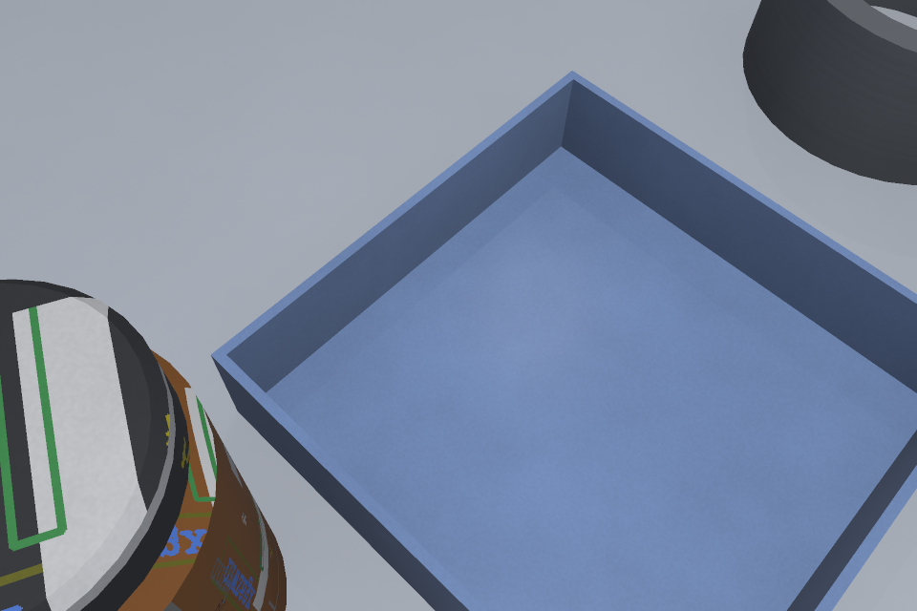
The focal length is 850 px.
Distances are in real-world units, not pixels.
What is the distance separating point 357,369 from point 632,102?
5.23 inches

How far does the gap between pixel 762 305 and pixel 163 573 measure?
0.178 meters

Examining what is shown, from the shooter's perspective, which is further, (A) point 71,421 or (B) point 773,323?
(B) point 773,323

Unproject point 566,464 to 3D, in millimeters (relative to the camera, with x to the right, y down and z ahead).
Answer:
(27, 40, 213)

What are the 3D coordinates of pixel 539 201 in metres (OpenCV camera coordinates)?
(0.024, -0.031, 0.257)

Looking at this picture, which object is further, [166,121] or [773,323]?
[166,121]

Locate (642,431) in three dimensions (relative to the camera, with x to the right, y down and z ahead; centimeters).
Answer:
(4.7, 3.2, 21.9)

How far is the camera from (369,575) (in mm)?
201

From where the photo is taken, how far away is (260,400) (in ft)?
0.623

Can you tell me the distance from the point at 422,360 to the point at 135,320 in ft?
0.266

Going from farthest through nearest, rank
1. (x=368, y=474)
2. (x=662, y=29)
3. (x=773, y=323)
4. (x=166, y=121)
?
(x=662, y=29) > (x=166, y=121) > (x=773, y=323) > (x=368, y=474)

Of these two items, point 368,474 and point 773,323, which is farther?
point 773,323

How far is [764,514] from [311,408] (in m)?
0.116

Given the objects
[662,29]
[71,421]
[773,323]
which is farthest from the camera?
[662,29]

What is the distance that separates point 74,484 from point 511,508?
0.390ft

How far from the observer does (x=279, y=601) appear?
18.3 cm

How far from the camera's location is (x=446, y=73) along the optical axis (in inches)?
11.37

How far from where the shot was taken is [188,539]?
0.125 meters

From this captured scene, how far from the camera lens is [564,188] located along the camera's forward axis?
0.260 m

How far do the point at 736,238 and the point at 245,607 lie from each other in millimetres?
160

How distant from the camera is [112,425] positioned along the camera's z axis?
0.114m

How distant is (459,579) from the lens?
0.650 ft

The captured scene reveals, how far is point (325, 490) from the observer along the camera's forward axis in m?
0.201
